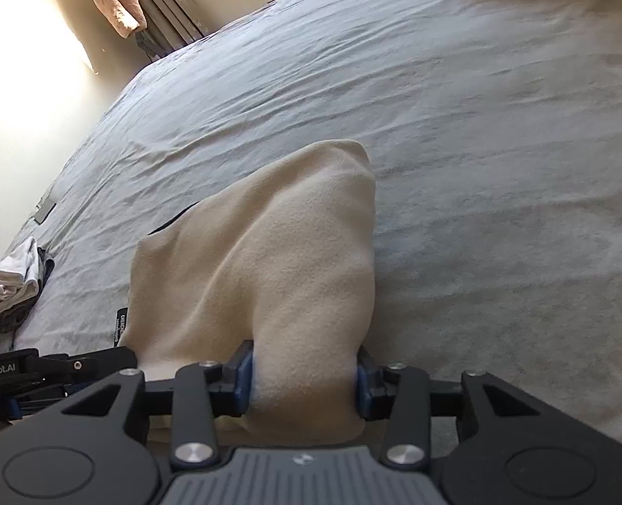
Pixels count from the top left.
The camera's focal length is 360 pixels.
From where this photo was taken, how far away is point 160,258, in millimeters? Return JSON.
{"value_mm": 203}
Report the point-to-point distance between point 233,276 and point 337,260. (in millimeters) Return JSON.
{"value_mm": 48}
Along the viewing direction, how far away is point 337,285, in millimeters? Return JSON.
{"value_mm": 127}
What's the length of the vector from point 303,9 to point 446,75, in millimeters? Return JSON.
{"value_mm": 698}
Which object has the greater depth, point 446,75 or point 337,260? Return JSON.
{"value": "point 446,75"}
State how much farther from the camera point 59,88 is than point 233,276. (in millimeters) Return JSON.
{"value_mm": 1482}
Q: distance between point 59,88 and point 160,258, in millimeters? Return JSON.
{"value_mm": 2268}
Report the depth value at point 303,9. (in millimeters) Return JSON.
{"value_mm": 803}
